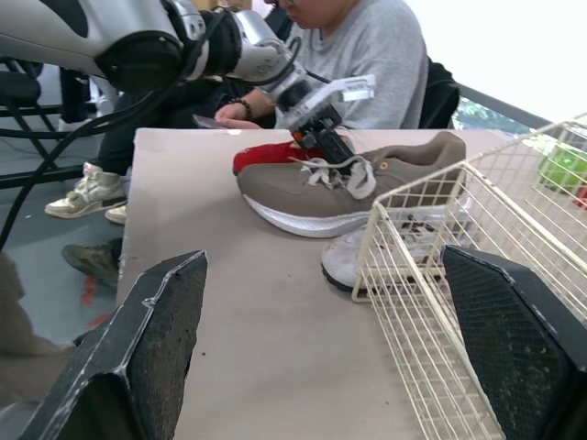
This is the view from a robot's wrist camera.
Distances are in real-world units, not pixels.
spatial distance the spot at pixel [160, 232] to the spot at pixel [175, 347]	0.33 meters
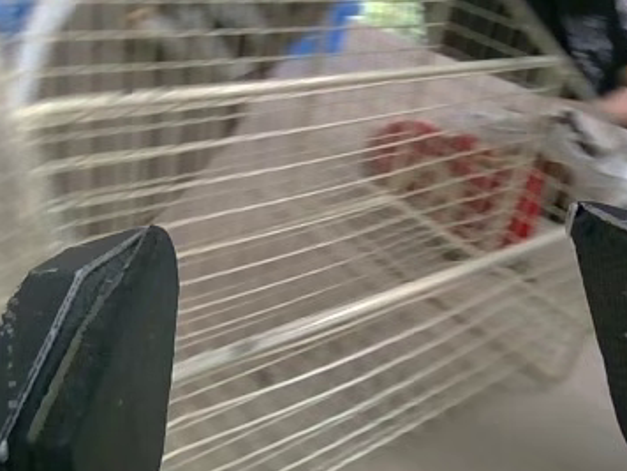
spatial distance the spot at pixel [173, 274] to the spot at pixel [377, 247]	0.32 meters
